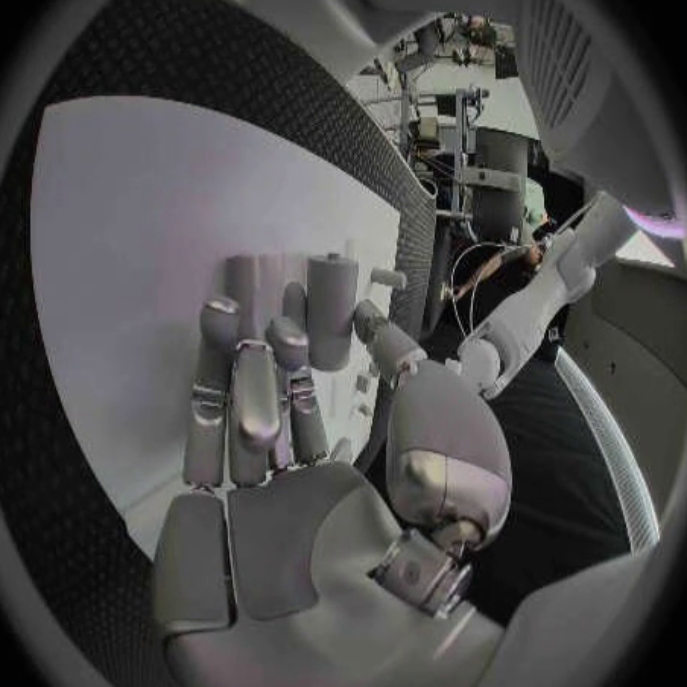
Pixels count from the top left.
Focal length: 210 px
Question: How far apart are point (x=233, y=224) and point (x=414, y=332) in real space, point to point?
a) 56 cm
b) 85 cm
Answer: a)

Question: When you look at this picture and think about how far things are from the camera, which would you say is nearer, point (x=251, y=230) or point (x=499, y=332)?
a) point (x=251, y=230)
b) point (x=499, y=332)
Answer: a)

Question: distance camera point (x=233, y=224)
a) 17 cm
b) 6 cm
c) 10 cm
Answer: c)

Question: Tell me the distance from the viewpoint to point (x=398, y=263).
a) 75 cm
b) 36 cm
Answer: b)

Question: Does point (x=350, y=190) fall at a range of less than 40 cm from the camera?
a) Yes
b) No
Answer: a)

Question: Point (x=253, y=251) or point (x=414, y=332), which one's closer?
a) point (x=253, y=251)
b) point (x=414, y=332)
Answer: a)

